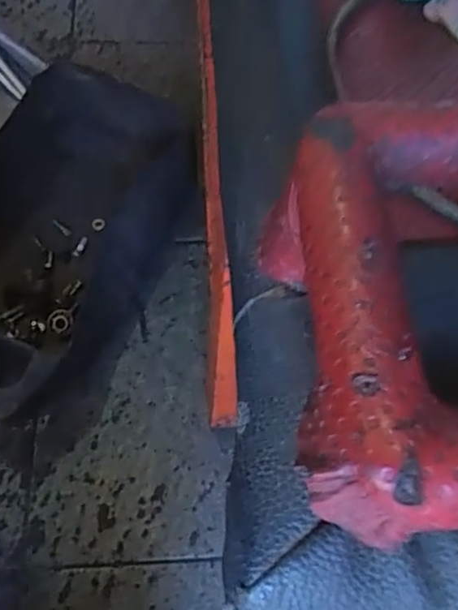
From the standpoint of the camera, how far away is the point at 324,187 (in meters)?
0.150

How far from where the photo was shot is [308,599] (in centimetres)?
15.4

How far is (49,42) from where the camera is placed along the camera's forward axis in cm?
76.6

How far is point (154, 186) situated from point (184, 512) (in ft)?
0.992

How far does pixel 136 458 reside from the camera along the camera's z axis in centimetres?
53.5

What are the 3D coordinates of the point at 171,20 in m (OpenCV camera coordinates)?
(-0.071, -0.350, 0.759)

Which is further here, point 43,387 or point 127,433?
point 127,433

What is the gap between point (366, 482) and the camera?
121 millimetres

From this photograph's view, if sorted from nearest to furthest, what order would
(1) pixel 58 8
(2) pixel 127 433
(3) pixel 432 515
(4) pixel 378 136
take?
(3) pixel 432 515, (4) pixel 378 136, (2) pixel 127 433, (1) pixel 58 8

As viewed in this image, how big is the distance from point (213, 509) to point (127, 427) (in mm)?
99

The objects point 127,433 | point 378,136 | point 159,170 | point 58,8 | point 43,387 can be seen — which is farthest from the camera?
point 58,8

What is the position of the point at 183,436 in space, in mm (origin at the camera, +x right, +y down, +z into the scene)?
(-40, 113, 547)

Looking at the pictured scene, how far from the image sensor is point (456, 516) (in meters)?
0.120

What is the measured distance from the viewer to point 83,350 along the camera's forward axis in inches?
20.47

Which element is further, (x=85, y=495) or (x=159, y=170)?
(x=159, y=170)

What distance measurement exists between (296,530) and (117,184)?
0.515m

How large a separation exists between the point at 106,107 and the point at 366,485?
0.566 meters

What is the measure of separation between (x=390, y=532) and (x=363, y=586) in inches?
1.39

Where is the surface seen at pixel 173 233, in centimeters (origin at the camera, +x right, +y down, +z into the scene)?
(-5.6, -7.2, 62.8)

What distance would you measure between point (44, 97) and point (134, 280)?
0.706 ft

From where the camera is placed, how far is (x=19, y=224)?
2.060ft

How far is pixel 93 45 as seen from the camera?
74.9cm

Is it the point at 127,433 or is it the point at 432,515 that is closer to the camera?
the point at 432,515
